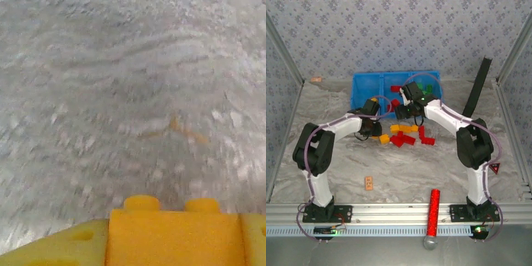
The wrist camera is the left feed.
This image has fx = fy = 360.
How far apart are the surface at column 83, row 164 and the surface at column 133, row 224 in real space, point to point?
3.2cm
Does the surface at column 89, row 161 fall at a range of less than 7cm from the camera?
no
Depth to the surface at column 237, row 64, please.
10.5cm
Camera-to-surface at column 109, row 79 range?
10.5cm
Based on this photo, what's the distance between the surface at column 237, row 64 and the surface at column 109, row 79?
3.8cm
How far are the surface at column 171, row 16 and the surface at column 89, row 161 from each other?
4.9cm
Depth check: which is nearer the camera, the surface at column 133, row 224 or the surface at column 216, row 183?
the surface at column 133, row 224
please estimate depth for the surface at column 171, row 16
10.1cm
